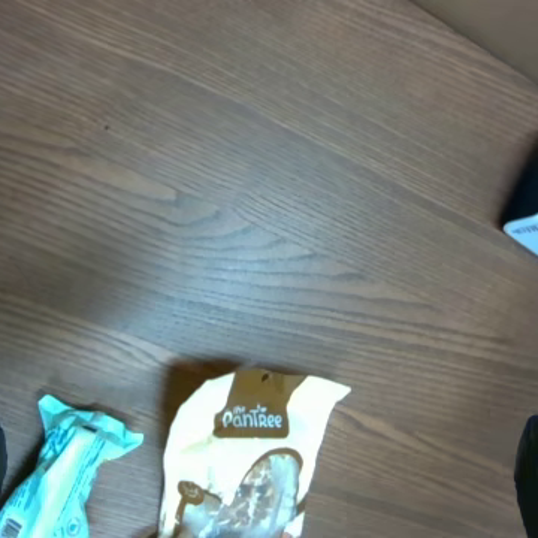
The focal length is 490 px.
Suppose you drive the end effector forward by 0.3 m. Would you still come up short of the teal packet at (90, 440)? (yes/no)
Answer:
no
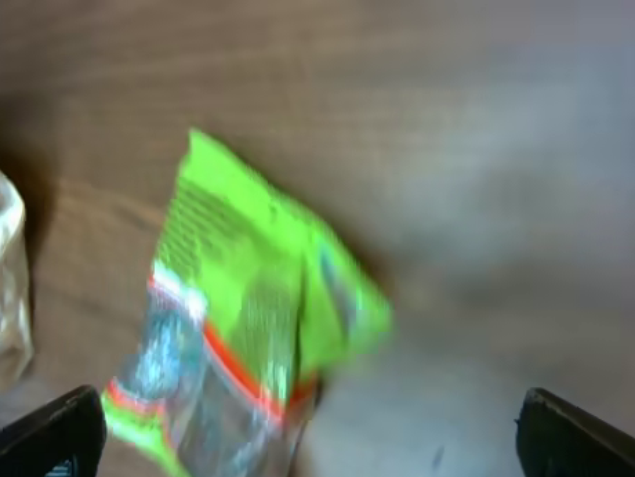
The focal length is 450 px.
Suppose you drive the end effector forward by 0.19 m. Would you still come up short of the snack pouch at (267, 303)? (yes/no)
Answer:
no
